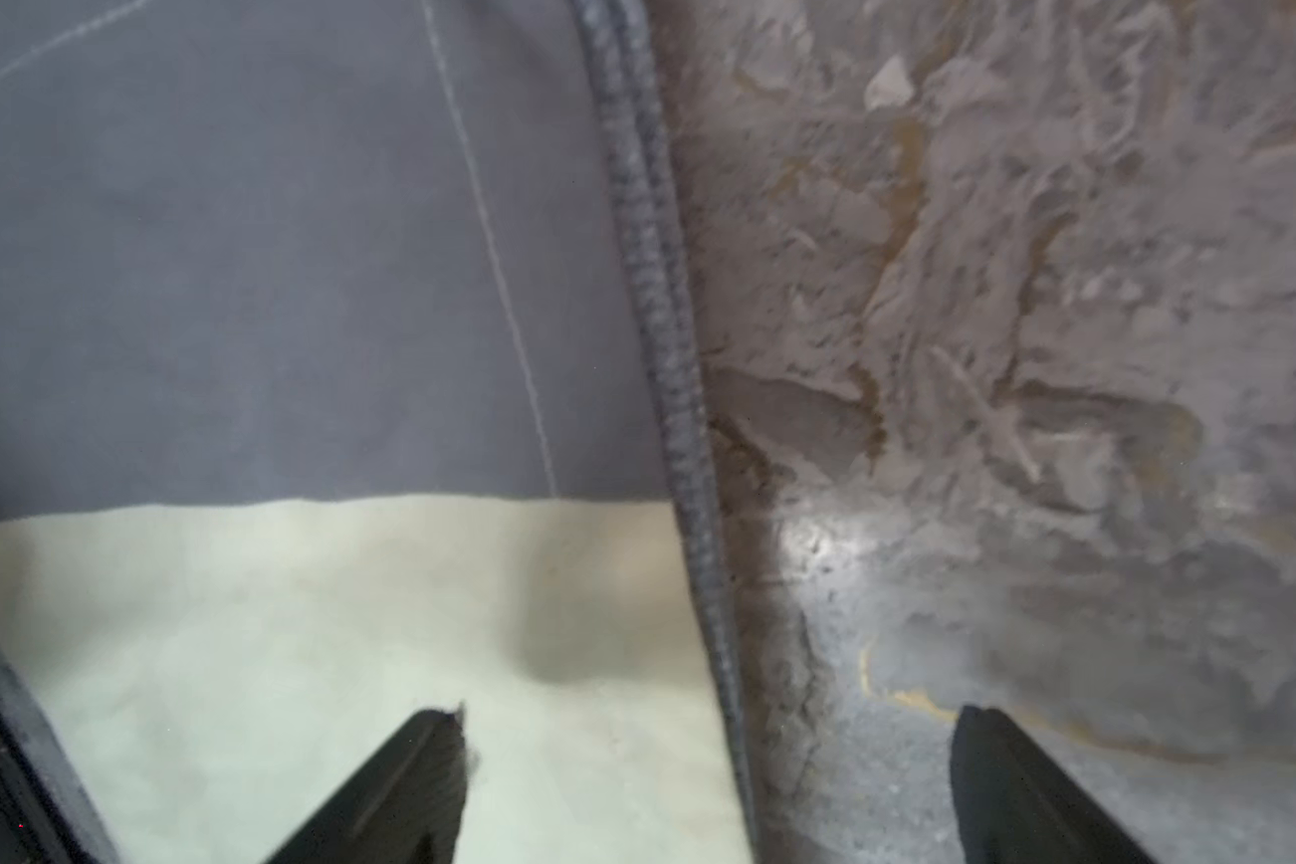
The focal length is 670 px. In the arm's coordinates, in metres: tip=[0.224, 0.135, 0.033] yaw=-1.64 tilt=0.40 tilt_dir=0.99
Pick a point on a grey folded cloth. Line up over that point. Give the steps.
Grey folded cloth: at (210, 239)
Spot straight below the gripper: (778, 637)
Error right in the picture ≈ -0.089 m
Error up in the picture ≈ 0.064 m
Picture right, in the arm's axes = (cos(yaw), sin(yaw)) = (cos(-1.64), sin(-1.64)) = (-0.069, -0.998)
Picture up, in the arm's axes = (-sin(yaw), cos(yaw)) = (0.998, -0.069)
Move = error right * picture right + error up * picture up = -0.089 * (-0.069, -0.998) + 0.064 * (0.998, -0.069) = (0.070, 0.084) m
Target = tip + move = (0.224, 0.135) + (0.070, 0.084) = (0.294, 0.219) m
Length of the move = sqrt(0.070^2 + 0.084^2) = 0.109 m
Lined up before the move (within 0.02 m)? 0.109 >= 0.02, so no
